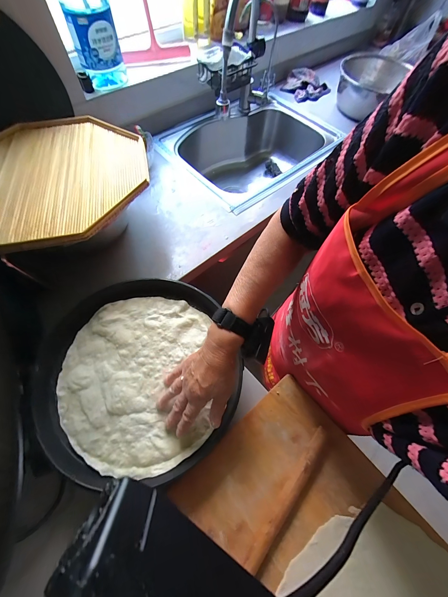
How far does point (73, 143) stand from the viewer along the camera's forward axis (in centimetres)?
52.9

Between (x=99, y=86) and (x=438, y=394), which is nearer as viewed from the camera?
(x=438, y=394)

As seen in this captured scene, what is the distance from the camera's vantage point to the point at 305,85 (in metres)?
0.99

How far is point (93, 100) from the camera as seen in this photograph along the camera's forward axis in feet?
2.12

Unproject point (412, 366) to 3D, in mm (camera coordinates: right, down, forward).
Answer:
(155, 56, 191)

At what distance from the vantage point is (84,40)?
0.55 metres

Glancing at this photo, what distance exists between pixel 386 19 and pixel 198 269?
1.80m

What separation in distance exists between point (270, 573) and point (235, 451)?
6.07 inches

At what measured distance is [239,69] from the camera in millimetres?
751

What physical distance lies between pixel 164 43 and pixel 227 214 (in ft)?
1.96

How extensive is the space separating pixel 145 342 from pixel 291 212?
33.2 cm

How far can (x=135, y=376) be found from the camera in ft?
1.33

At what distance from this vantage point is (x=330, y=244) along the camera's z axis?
237 millimetres

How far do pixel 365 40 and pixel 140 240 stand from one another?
1.71m

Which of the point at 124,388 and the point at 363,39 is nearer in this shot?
the point at 124,388

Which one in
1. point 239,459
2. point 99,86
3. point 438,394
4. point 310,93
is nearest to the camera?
point 438,394

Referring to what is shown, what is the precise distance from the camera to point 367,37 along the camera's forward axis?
1236 millimetres

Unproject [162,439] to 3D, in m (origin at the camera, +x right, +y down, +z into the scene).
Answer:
(-0.098, 0.223, 0.367)

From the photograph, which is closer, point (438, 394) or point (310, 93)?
point (438, 394)

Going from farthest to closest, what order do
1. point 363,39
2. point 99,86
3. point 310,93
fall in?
1. point 363,39
2. point 310,93
3. point 99,86

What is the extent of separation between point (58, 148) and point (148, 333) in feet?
1.52

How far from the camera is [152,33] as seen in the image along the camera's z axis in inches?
29.70

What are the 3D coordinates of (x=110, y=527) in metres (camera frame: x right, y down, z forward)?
(-0.032, 0.064, 0.065)
